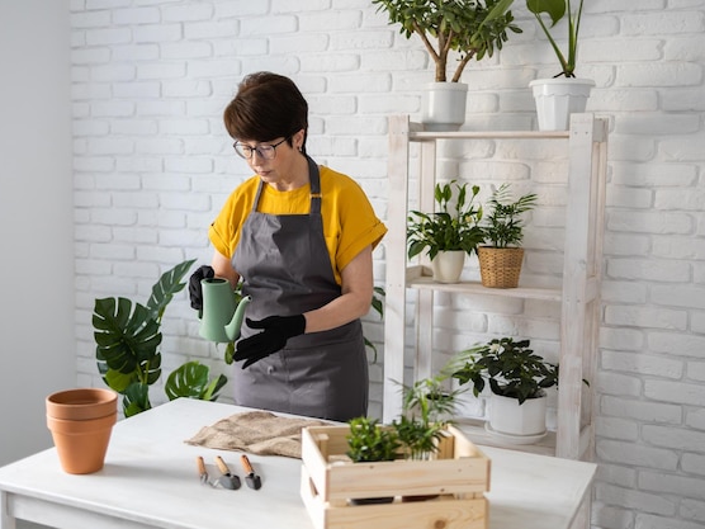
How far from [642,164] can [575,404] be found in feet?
2.71

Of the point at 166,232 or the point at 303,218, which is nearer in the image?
the point at 303,218

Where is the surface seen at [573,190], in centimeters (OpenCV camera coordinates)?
(67, -22, 241)

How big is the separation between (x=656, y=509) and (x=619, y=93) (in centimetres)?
142

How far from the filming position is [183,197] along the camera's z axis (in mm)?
3473

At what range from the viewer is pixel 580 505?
1494 millimetres

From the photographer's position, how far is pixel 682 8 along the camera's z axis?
8.33 ft

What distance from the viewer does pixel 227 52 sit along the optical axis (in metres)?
3.30

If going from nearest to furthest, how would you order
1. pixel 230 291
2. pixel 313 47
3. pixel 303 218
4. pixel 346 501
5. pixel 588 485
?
1. pixel 346 501
2. pixel 588 485
3. pixel 230 291
4. pixel 303 218
5. pixel 313 47

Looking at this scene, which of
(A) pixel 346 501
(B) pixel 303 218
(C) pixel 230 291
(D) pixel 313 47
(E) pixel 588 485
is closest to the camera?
(A) pixel 346 501

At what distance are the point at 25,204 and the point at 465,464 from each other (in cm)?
281

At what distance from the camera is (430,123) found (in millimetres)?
2717

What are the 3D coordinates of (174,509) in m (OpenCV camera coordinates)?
(-0.31, 0.43, 1.41)

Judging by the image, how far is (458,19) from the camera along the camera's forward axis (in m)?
2.59

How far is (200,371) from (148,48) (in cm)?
142

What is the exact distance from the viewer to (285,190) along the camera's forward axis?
2.39 meters

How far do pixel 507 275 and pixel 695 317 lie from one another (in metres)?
0.63

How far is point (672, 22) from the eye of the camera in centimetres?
256

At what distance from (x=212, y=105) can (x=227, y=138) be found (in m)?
0.16

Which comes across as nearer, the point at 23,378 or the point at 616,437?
the point at 616,437

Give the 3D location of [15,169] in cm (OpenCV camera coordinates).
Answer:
(-145, -41, 344)

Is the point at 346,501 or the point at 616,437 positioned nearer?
the point at 346,501

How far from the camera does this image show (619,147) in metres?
2.66
